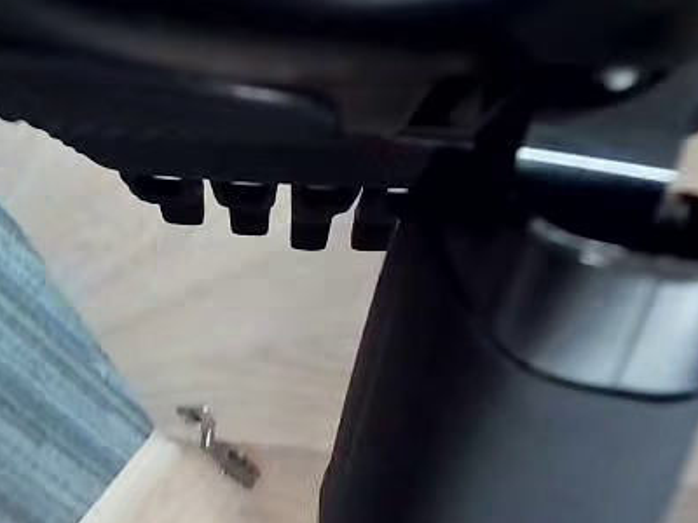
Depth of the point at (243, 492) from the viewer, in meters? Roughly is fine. ~0.53 meters
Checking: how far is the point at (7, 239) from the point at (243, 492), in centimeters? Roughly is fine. ~37 centimeters
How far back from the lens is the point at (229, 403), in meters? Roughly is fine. ~0.40 meters
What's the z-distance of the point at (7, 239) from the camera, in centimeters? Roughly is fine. ~53 centimeters
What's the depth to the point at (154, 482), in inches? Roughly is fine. ~20 inches
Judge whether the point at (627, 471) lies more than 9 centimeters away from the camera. no
